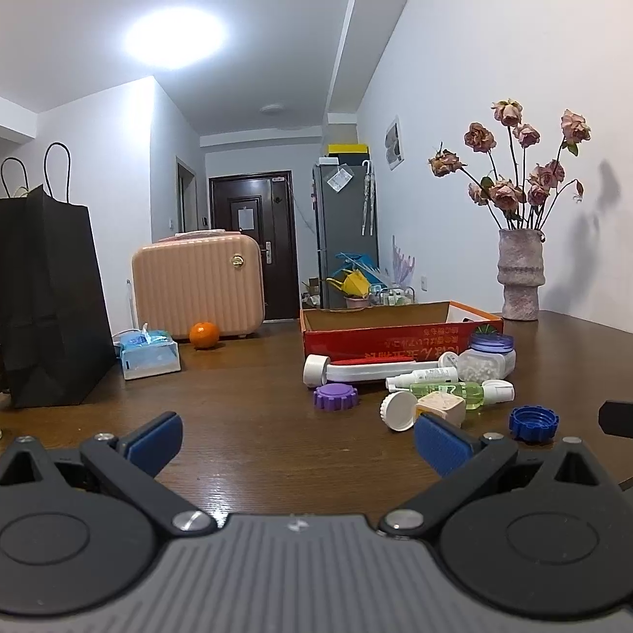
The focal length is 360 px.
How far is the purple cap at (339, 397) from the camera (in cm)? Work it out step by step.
True size ≈ 5.3 cm
Edges: (313, 397), (357, 397)
Apparent size = 357 − 313 = 44 px
Distance from the camera = focal length × true size / apparent size = 360 × 5.3 / 44 = 43.4 cm
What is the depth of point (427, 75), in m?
1.586
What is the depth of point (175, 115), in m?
3.290
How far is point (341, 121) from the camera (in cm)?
361.7
